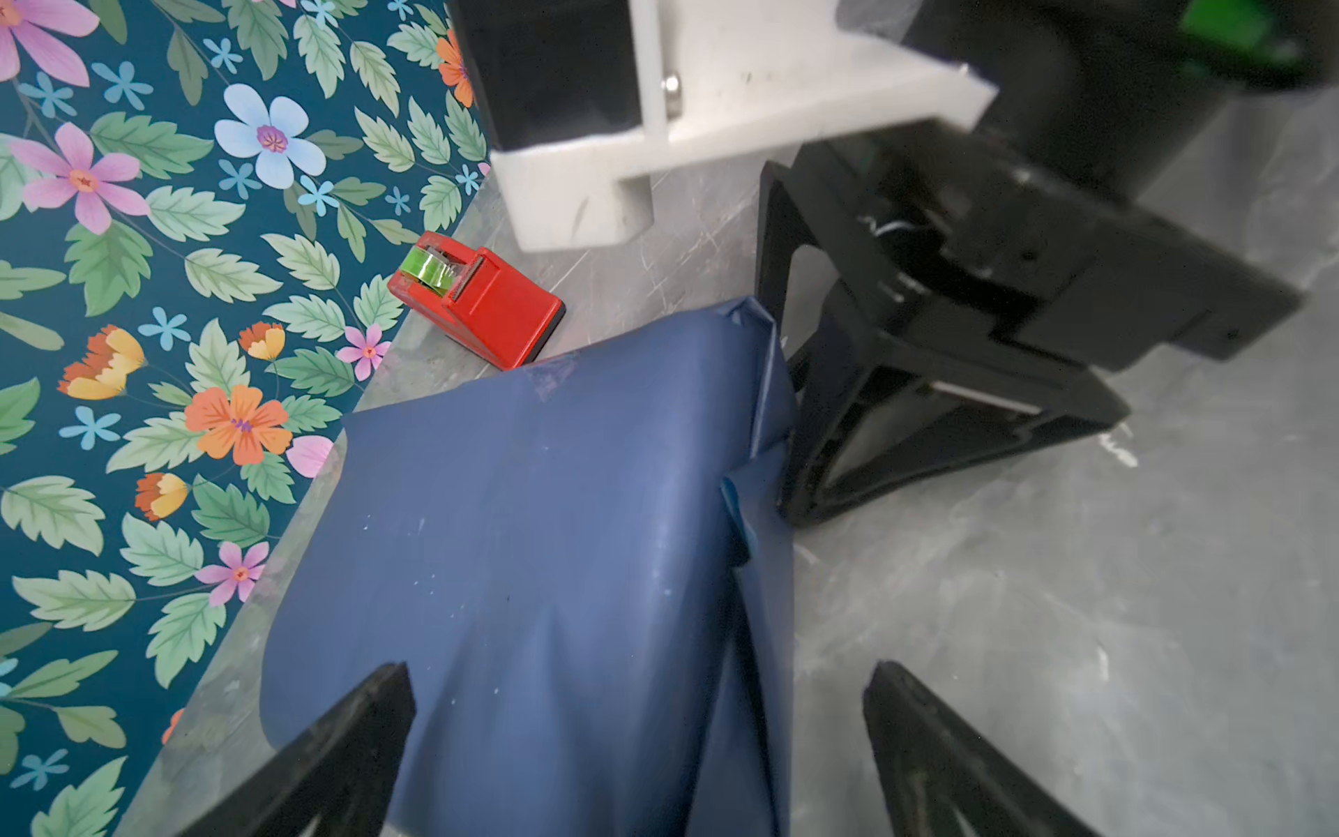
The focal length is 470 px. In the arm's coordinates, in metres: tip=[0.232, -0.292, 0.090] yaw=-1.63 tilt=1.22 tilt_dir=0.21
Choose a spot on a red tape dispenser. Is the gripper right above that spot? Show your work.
Red tape dispenser: at (499, 315)
Spot straight below the gripper: (654, 698)
Error right in the picture ≈ -0.130 m
Error up in the picture ≈ 0.225 m
Picture right, in the arm's axes = (cos(yaw), sin(yaw)) = (cos(-1.63), sin(-1.63)) = (-0.059, -0.998)
Picture up, in the arm's axes = (-sin(yaw), cos(yaw)) = (0.998, -0.059)
Move = error right × picture right + error up × picture up = -0.130 × (-0.059, -0.998) + 0.225 × (0.998, -0.059) = (0.232, 0.116) m
Goal = tip + move = (0.232, -0.292) + (0.232, 0.116) = (0.464, -0.176) m
Distance to move = √(0.232² + 0.116²) = 0.259 m
Lined up (within 0.02 m)? 0.259 ≥ 0.02, so no
